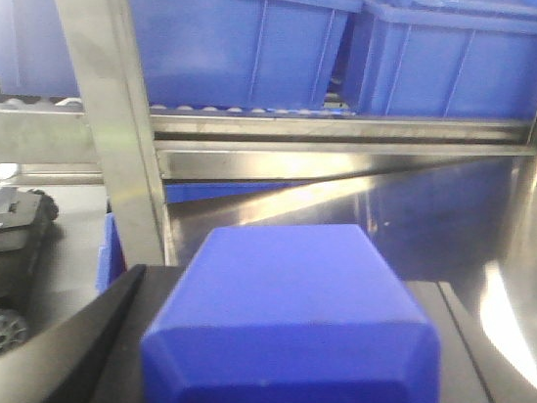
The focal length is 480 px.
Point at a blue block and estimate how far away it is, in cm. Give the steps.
Location: (289, 337)
Edge pixels: (142, 342), (437, 342)
Size in pixels = 437 − 142 = 295 px
True size ≈ 4.2 cm
Distance = focal length × true size / size in pixels = 480 × 4.2 / 295 = 6.8 cm
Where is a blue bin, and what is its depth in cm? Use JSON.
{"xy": [219, 49], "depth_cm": 62.6}
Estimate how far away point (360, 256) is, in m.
0.098
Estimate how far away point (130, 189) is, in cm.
56.5
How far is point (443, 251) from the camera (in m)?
0.525
